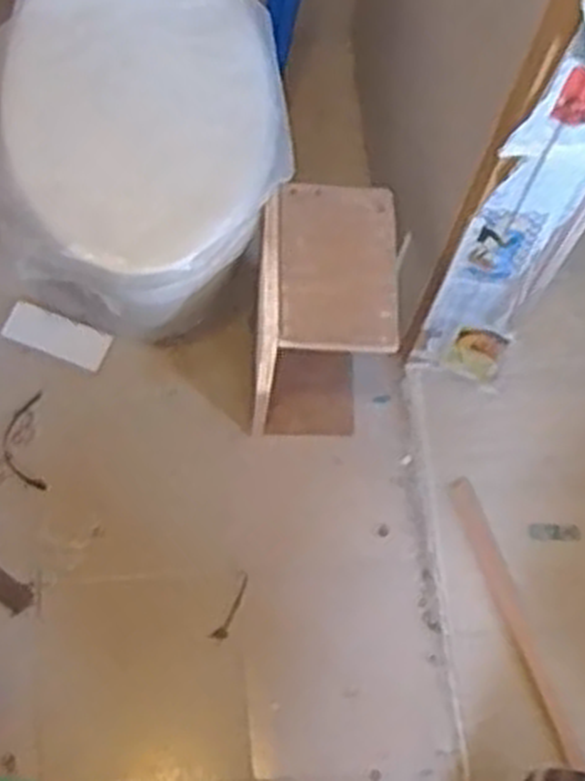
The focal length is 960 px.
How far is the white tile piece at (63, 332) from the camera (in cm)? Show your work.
Endpoints: (7, 316), (106, 356)
Physical span ≈ 17.8 cm
Span in pixels = √((106 − 7)² + (356 − 316)²) = 107 px
Depth = focal length × physical span ÷ span in pixels = 960 × 17.8 ÷ 107 = 159.7 cm
